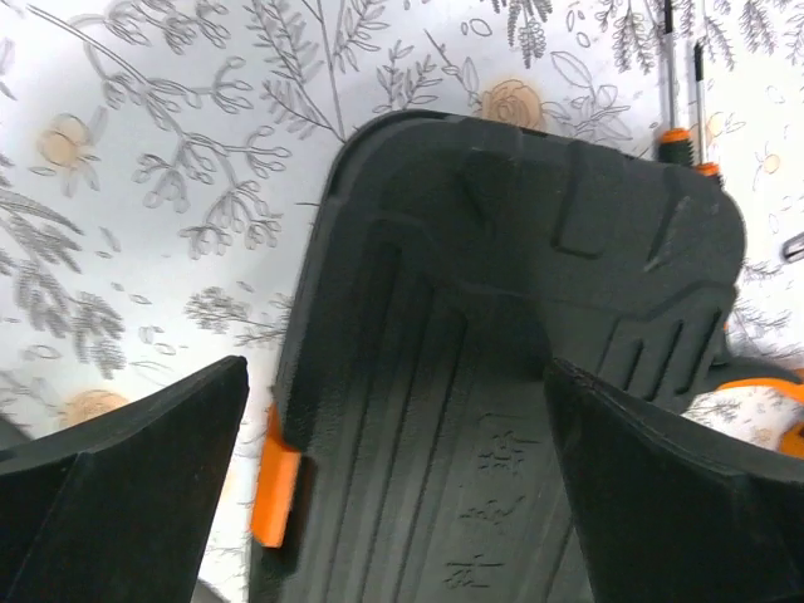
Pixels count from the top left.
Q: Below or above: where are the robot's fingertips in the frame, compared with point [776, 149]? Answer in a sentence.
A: The robot's fingertips appear below point [776, 149] in the frame.
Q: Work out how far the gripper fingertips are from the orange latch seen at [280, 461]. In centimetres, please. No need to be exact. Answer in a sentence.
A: The separation between the fingertips and the orange latch seen at [280, 461] measures 4 cm.
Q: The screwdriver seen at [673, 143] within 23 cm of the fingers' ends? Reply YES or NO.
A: YES.
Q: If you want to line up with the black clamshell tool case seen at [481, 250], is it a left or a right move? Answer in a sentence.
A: In the photo, the black clamshell tool case seen at [481, 250] is found to the right of the gripper.
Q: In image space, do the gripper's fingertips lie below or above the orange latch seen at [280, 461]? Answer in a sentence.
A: In the picture, the gripper's fingertips are above the orange latch seen at [280, 461].
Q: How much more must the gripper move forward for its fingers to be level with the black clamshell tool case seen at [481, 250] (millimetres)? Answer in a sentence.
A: Along where the gripper points, the separation between its tips and the black clamshell tool case seen at [481, 250] is 16 mm.
